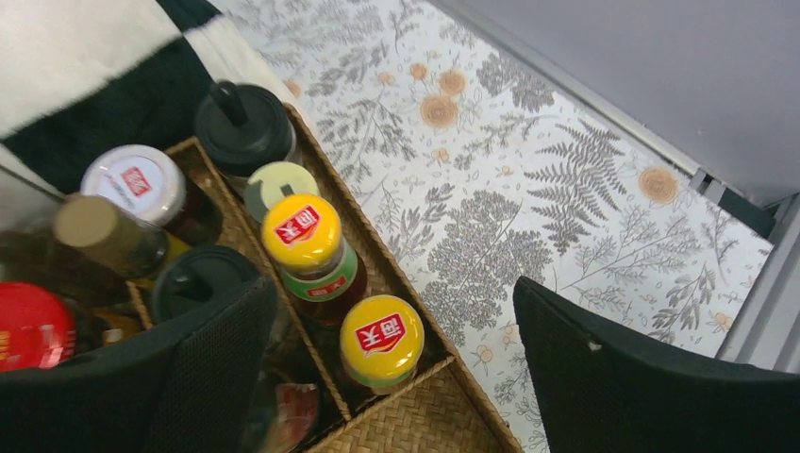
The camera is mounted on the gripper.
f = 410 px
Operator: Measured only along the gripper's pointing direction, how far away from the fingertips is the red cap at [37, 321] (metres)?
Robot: 0.012 m along the approach axis.
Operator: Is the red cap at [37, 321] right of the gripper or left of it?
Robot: From what I can see, left.
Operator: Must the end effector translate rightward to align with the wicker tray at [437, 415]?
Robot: Yes.
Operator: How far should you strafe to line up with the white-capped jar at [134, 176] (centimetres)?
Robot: 17.8 cm to the left, roughly.
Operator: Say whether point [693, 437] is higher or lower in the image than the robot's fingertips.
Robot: In the image, point [693, 437] appears lower than the robot's fingertips.
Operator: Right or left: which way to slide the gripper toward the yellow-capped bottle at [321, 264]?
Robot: Left, no doubt.
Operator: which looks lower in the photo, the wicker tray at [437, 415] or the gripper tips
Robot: In the photo, the wicker tray at [437, 415] appears lower than the gripper tips.
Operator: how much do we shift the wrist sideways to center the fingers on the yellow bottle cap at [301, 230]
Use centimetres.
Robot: Best guess: 4.0 cm to the left.
